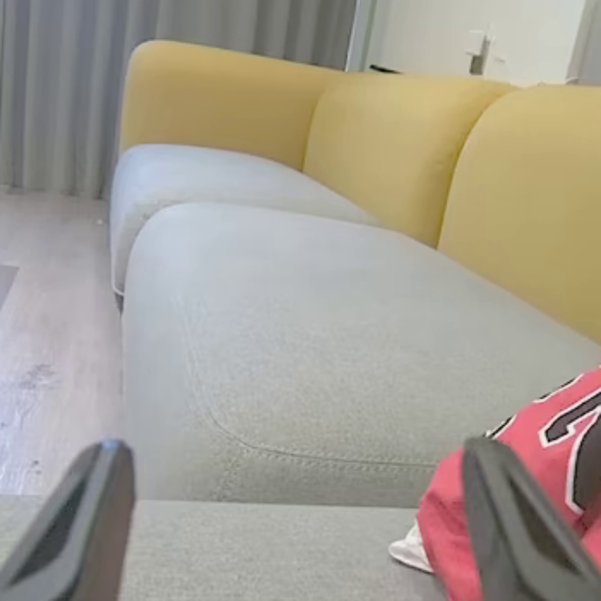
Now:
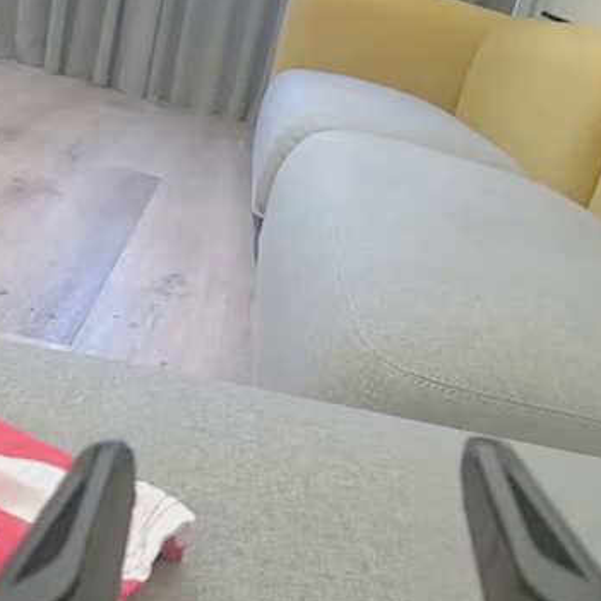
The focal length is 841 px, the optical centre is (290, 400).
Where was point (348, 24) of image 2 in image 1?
[187, 96]
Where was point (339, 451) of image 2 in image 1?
[174, 561]
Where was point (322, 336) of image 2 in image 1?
[177, 422]
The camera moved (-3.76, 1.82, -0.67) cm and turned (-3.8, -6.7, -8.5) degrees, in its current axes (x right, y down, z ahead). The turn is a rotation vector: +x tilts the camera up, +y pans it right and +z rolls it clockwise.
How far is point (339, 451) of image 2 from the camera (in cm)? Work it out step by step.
In image 1: (174, 561)
Lens distortion: small
Corrected for the turn = (174, 561) rotated by (3.8, 6.7, 8.5) degrees = (255, 491)
Shift in x = 255 - 339 = -84 px
Pixels from centre = 255 - 290 = -35 px
Depth = (focal length * move right - pixels from centre * move ahead) / shift = (841 * (-3.76) - (-35) * (-0.67)) / (-84) = (-3162.16 - 23.45) / (-84) = -3185.61 / (-84) = 37.9 cm
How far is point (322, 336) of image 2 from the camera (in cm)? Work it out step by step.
In image 1: (177, 422)
Lens distortion: small
Corrected for the turn = (177, 422) rotated by (3.8, 6.7, 8.5) degrees = (278, 357)
Shift in x = 278 - 322 = -44 px
Pixels from centre = 278 - 290 = -12 px
Depth = (focal length * move right - pixels from centre * move ahead) / shift = (841 * (-3.76) - (-12) * (-0.67)) / (-44) = (-3162.16 - 8.04) / (-44) = -3170.2 / (-44) = 72.0 cm
